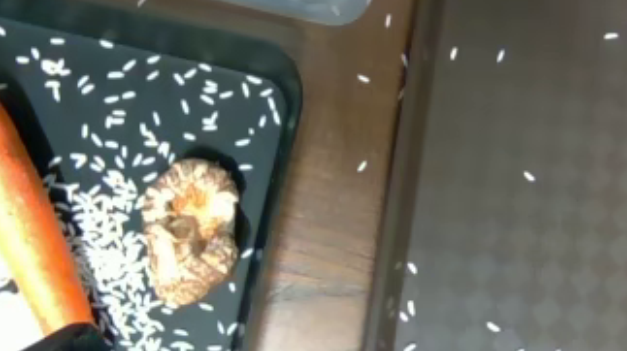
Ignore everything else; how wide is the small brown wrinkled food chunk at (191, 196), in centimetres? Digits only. 3.7
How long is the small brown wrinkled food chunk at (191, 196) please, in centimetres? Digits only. 6.3
